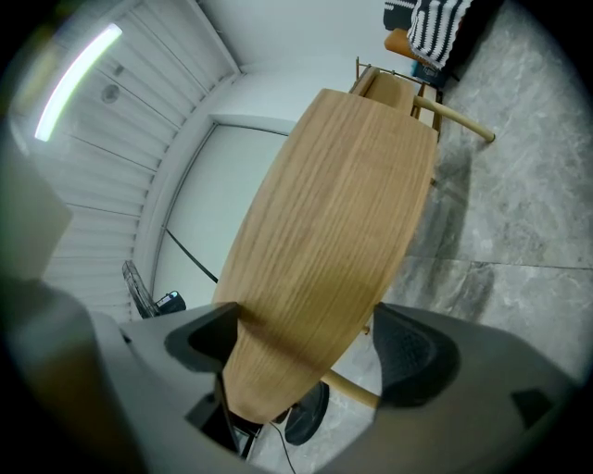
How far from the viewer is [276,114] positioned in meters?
1.164

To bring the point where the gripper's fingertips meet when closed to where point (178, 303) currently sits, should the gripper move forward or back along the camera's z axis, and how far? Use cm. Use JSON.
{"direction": "forward", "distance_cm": 57.4}

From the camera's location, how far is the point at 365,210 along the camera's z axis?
2.87 inches

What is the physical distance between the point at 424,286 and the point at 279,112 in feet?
5.900

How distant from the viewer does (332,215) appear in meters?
0.078

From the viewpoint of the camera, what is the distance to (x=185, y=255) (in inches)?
59.25

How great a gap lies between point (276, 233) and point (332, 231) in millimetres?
34

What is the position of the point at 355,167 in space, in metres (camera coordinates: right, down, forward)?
(0.034, -0.042, 0.077)

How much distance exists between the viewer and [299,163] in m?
0.086

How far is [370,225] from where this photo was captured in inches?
2.80

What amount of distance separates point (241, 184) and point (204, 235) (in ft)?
2.416

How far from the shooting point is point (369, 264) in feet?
0.229

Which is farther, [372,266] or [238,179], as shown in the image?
[238,179]

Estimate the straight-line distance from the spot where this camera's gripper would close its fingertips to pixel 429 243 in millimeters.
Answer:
712

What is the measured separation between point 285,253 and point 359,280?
0.045 meters

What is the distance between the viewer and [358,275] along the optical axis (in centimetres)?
7.1

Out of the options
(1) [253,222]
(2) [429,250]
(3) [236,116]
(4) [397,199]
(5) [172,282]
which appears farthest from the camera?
(5) [172,282]

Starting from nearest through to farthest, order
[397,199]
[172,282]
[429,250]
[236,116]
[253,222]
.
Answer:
[397,199]
[253,222]
[429,250]
[236,116]
[172,282]

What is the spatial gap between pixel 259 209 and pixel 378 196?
73 millimetres

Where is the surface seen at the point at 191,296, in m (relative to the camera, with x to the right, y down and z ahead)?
(-1.377, 0.765, 1.447)

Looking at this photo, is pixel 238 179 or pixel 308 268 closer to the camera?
pixel 308 268

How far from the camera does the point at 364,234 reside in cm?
7.2

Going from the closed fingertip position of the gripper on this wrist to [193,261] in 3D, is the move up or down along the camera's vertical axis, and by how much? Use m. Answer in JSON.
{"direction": "down", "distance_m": 0.251}

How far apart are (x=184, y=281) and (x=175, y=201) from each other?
1185 mm

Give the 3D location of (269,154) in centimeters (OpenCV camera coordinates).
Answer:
(-32.8, -89.4, 137.1)

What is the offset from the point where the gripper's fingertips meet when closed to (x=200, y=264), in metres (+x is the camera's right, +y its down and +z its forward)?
(-1.158, 0.273, 1.333)
